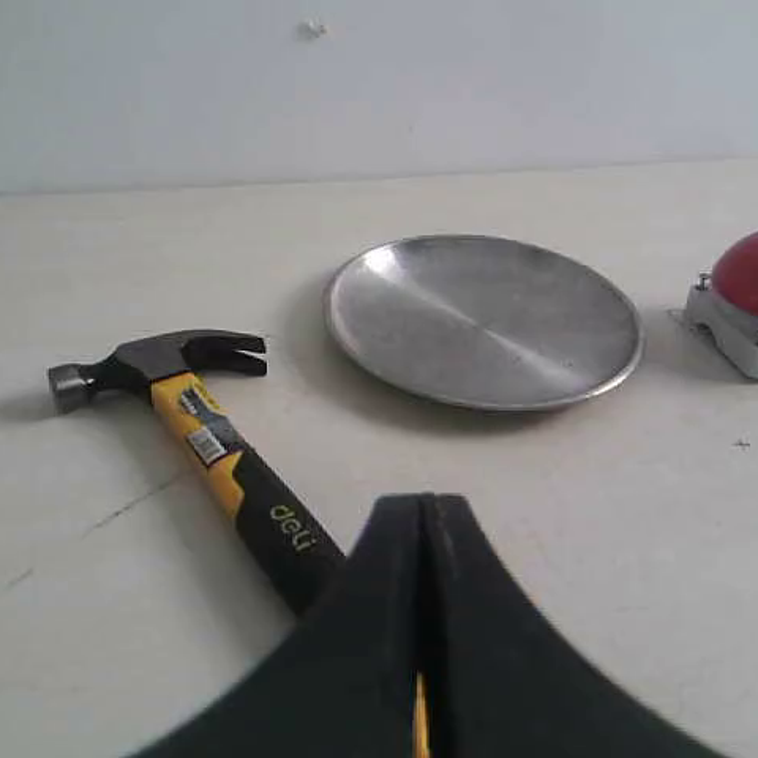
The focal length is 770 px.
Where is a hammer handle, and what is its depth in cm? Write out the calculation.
Pixel: (297, 553)
Endpoints: (220, 503), (270, 468)
Apparent size = √((270 − 220)² + (503 − 468)²) = 61 px
True size ≈ 2.6 cm
Distance = focal length × true size ÷ apparent size = 770 × 2.6 ÷ 61 = 32.8 cm
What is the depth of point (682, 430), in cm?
43.0
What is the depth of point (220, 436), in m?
0.371
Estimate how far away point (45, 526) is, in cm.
34.4
